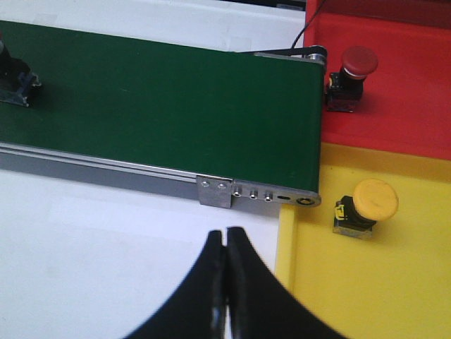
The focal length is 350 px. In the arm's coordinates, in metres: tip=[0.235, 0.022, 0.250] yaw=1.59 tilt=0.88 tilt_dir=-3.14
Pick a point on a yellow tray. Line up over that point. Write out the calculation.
Yellow tray: pixel (382, 286)
Spot straight below the gripper: (228, 325)
Offset right in the picture: about 0.149 m
Offset up in the picture: about 0.032 m
Picture right, in the arm's axes = (cos(yaw), sin(yaw)) = (cos(1.59), sin(1.59)) = (-0.019, 1.000)
Picture up, in the arm's axes = (-sin(yaw), cos(yaw)) = (-1.000, -0.019)
Move = offset right * picture right + offset up * picture up = 0.149 * (-0.019, 1.000) + 0.032 * (-1.000, -0.019) = (-0.035, 0.148) m
New position = tip + move = (0.235, 0.022) + (-0.035, 0.148) = (0.200, 0.170) m
Length of the move = sqrt((-0.035)^2 + 0.148^2) = 0.152 m
Already lined up (within 0.02 m)? 0.152 >= 0.02, so no
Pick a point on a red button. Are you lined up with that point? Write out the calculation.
Red button: pixel (359, 60)
Spot straight below the gripper: (228, 325)
Offset right in the picture: about 0.142 m
Offset up in the picture: about 0.242 m
Picture right, in the arm's axes = (cos(yaw), sin(yaw)) = (cos(1.59), sin(1.59)) = (-0.019, 1.000)
Picture up, in the arm's axes = (-sin(yaw), cos(yaw)) = (-1.000, -0.019)
Move = offset right * picture right + offset up * picture up = 0.142 * (-0.019, 1.000) + 0.242 * (-1.000, -0.019) = (-0.245, 0.137) m
New position = tip + move = (0.235, 0.022) + (-0.245, 0.137) = (-0.010, 0.159) m
Length of the move = sqrt((-0.245)^2 + 0.137^2) = 0.281 m
Lined up (within 0.02 m)? 0.281 >= 0.02, so no
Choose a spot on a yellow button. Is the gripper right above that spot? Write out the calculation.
Yellow button: pixel (375, 198)
Spot straight below the gripper: (228, 325)
Offset right in the picture: about 0.127 m
Offset up in the picture: about 0.090 m
Picture right, in the arm's axes = (cos(yaw), sin(yaw)) = (cos(1.59), sin(1.59)) = (-0.019, 1.000)
Picture up, in the arm's axes = (-sin(yaw), cos(yaw)) = (-1.000, -0.019)
Move = offset right * picture right + offset up * picture up = 0.127 * (-0.019, 1.000) + 0.090 * (-1.000, -0.019) = (-0.092, 0.125) m
New position = tip + move = (0.235, 0.022) + (-0.092, 0.125) = (0.143, 0.147) m
Length of the move = sqrt((-0.092)^2 + 0.125^2) = 0.155 m
Lined up (within 0.02 m)? 0.155 >= 0.02, so no
